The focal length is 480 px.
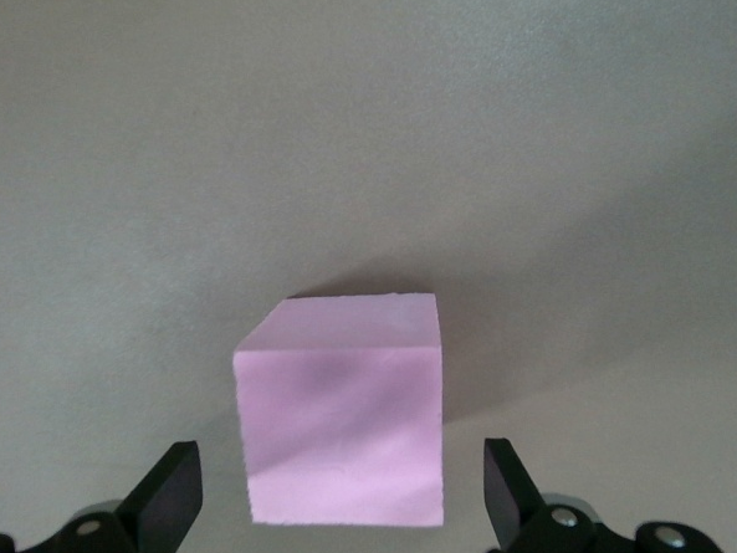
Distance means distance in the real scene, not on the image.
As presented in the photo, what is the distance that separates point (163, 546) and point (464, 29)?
7.35 inches

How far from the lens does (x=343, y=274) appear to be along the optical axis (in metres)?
0.194

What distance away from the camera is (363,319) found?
0.161 meters

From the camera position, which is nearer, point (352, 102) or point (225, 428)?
point (352, 102)

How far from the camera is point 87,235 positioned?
20.1 centimetres

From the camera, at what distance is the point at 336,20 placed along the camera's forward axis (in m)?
0.174

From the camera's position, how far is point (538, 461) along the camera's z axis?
0.204 meters

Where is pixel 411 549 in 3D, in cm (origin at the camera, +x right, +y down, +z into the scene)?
(2.0, 12.5, 21.9)

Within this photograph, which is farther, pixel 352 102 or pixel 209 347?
pixel 209 347

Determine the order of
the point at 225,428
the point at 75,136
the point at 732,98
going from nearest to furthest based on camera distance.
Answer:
the point at 732,98, the point at 75,136, the point at 225,428

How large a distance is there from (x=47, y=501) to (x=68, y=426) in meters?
0.044

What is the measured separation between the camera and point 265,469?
0.142m

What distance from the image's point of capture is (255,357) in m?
0.135

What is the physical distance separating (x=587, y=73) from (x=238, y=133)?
131 mm

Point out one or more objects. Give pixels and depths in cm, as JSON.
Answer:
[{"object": "pink cube", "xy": [343, 409], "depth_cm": 13.6}]

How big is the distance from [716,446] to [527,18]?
186 millimetres

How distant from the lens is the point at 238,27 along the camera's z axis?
0.178 m

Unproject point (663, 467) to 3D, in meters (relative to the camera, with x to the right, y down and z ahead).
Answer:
(0.124, 0.081, 0.200)
